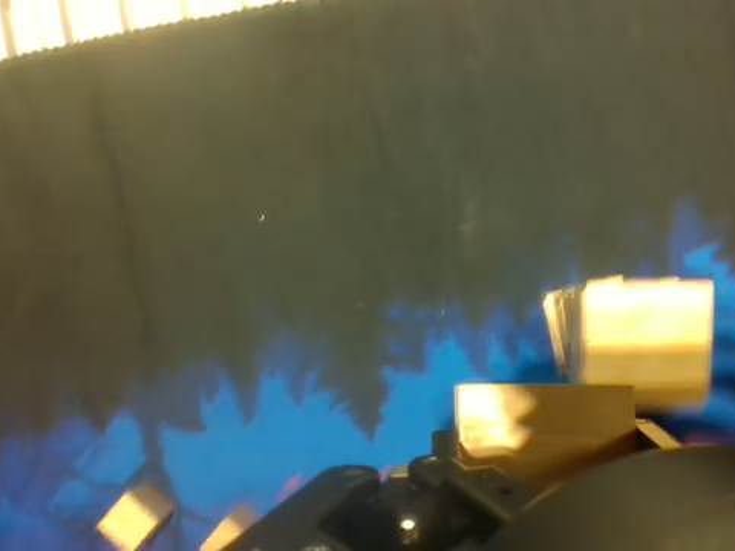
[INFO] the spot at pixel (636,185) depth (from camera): 46.3 centimetres
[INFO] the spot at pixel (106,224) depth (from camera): 52.2 centimetres
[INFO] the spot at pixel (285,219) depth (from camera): 50.2 centimetres
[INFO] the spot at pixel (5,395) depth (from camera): 53.5 centimetres
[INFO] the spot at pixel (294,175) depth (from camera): 50.1 centimetres
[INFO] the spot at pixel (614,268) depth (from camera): 46.5 centimetres
